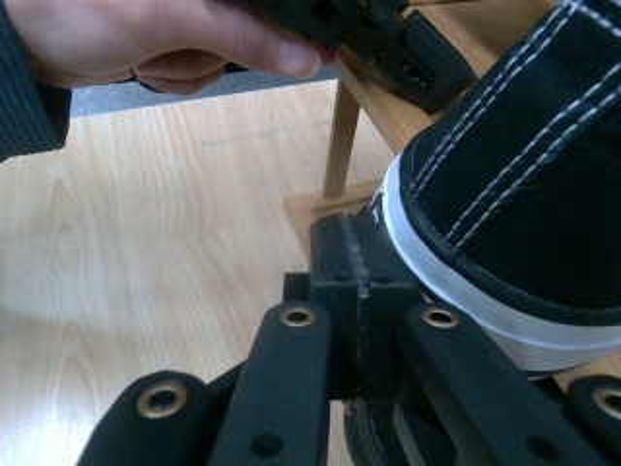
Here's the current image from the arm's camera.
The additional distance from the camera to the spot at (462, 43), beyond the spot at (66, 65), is 7.4 cm.
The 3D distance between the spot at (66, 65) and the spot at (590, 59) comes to 17.6 cm.
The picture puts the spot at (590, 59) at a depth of 6.8 cm.
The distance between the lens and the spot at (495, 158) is 8.1 cm.
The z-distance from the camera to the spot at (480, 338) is 6.8 cm.
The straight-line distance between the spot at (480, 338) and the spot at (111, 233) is 35.6 cm.
